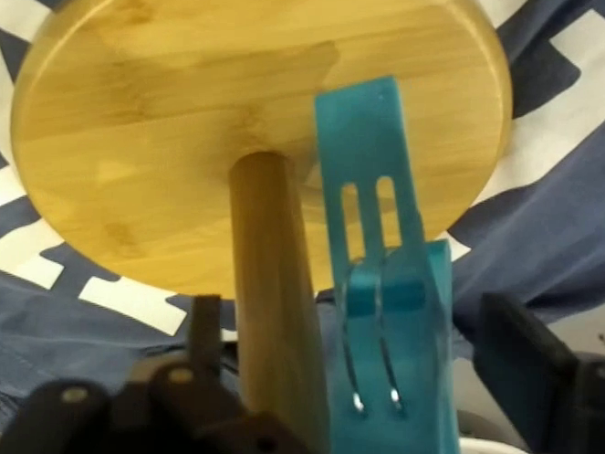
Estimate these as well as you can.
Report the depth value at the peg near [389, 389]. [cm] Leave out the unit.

15.7

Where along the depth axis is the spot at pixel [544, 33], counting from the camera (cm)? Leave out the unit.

21.0

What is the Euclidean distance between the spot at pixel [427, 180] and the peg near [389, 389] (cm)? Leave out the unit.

9.9

